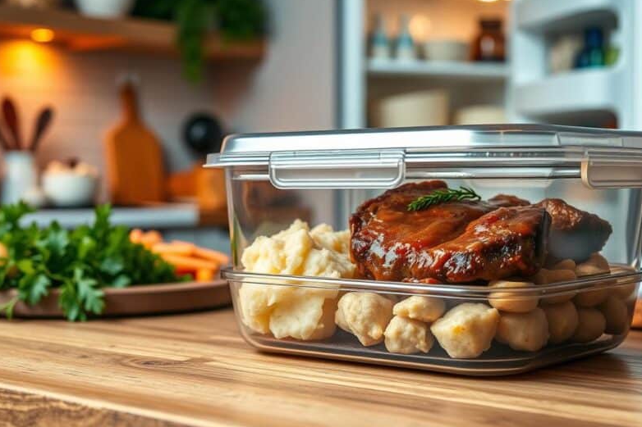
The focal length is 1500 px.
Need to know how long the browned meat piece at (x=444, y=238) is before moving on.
My estimate is 100 mm.

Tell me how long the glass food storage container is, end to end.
Best guess, 217 mm.

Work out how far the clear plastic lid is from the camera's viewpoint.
778 mm or so.

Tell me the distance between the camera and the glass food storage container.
Its depth is about 781 mm.

